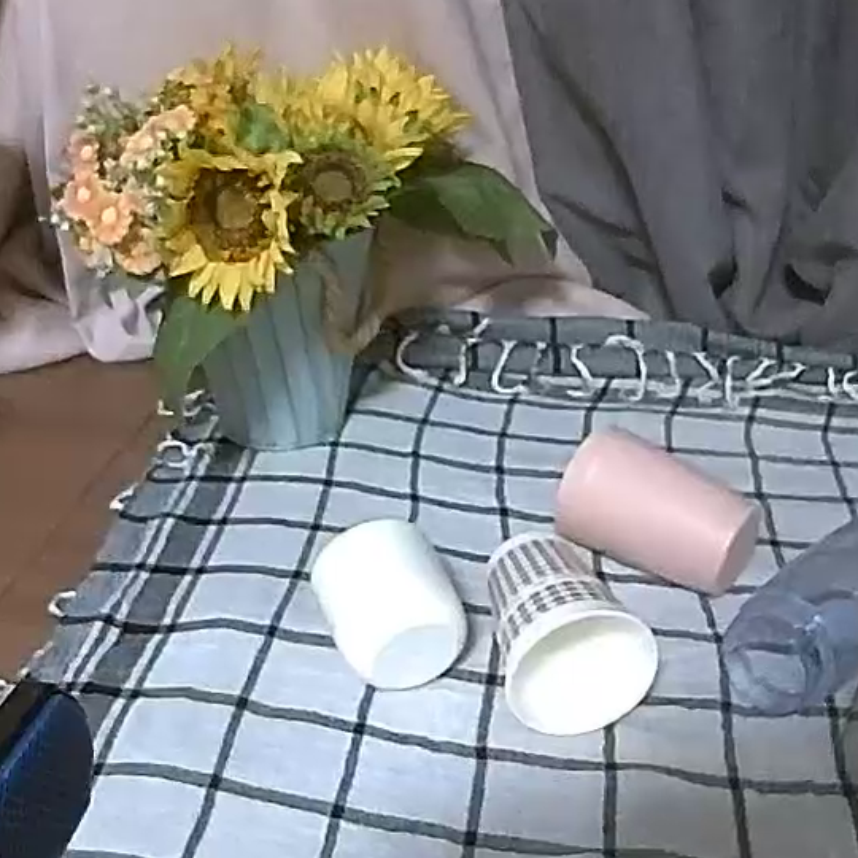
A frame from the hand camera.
Input: In a 1x2 grid whose cells are indexed by decreasing x, which cell contains the sunflower vase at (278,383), column 1 or column 0?
Output: Column 1
Input: For someone standing in front of the camera and facing it, is the sunflower vase to their left or right?
Output: Right
Input: For a loop over y counting up from 0 in top-left-origin pixel coordinates, which is reached first, the white cup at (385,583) or the sunflower vase?
Output: The sunflower vase
Input: Ranking the objects by how close they appear to the image's bottom edge, closest first, does the white cup rank above the sunflower vase?
Output: Yes
